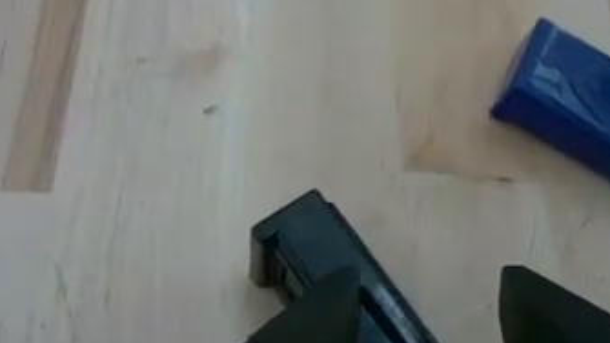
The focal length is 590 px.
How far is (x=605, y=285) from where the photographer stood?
0.16 metres

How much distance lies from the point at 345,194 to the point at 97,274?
0.06 metres

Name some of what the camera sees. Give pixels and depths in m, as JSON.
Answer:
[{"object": "black block", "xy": [374, 342], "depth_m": 0.112}]

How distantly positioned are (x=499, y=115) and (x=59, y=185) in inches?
4.78

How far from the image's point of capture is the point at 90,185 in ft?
0.48

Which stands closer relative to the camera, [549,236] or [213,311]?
[213,311]

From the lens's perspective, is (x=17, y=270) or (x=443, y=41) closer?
(x=17, y=270)

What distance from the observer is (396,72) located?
178 millimetres

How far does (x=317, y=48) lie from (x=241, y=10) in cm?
2.5

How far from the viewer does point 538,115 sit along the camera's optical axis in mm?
168

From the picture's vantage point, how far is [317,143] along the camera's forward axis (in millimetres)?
162

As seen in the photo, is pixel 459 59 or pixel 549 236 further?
pixel 459 59

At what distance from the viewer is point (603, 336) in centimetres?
7.0

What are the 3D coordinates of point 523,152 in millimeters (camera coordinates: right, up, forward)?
(66, 6, 173)

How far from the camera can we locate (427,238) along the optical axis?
0.505 feet

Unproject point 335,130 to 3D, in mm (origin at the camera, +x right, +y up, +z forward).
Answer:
(9, 11, 165)

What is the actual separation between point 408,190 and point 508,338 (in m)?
0.07

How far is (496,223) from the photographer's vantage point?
0.524 ft
